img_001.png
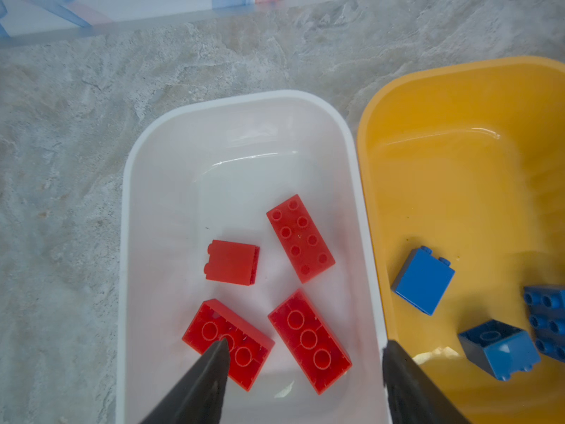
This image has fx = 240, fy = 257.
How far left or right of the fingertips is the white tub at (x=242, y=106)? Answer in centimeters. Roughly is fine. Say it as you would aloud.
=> left: four centimetres
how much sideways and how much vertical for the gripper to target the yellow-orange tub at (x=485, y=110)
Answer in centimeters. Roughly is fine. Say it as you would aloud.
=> right: fifteen centimetres, up: seven centimetres
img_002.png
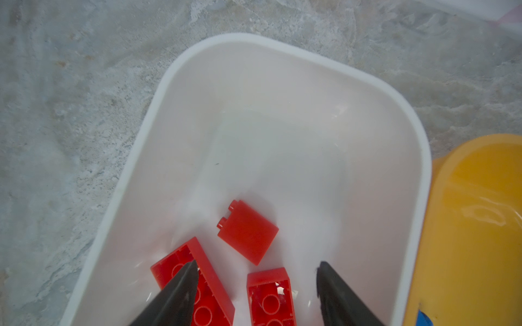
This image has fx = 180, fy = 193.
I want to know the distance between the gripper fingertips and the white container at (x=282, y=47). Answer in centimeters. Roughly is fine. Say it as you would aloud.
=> twelve centimetres
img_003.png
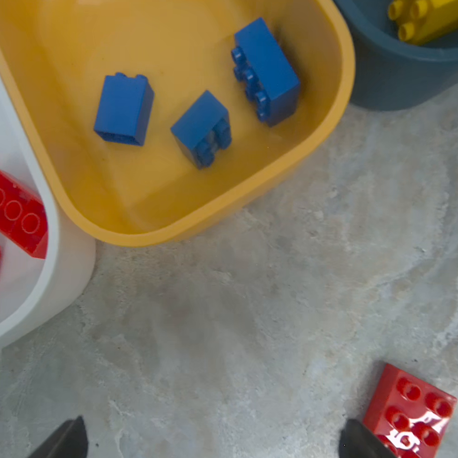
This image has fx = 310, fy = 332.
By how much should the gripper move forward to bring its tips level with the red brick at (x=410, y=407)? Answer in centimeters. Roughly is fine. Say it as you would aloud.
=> six centimetres
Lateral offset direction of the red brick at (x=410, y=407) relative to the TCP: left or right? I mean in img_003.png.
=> right
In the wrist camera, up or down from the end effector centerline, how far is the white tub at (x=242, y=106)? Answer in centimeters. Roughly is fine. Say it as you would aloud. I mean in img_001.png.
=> up: eight centimetres
